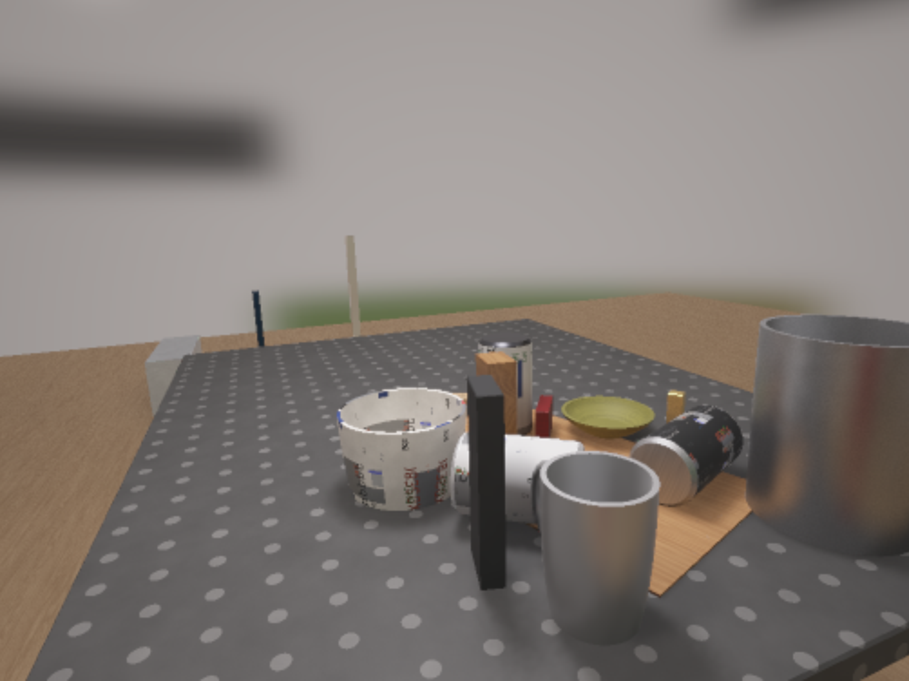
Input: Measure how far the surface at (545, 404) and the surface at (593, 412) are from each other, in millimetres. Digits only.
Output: 88
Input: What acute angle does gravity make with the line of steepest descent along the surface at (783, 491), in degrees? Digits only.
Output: 1
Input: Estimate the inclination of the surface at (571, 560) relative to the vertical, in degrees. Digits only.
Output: 2
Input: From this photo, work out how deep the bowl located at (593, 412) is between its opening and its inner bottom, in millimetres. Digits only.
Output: 21
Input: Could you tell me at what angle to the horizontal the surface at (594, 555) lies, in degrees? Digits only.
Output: 88
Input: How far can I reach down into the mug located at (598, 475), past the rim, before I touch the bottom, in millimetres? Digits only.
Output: 93
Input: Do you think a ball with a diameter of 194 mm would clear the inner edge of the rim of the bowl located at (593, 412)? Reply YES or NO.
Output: NO
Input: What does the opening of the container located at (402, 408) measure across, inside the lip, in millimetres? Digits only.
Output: 123
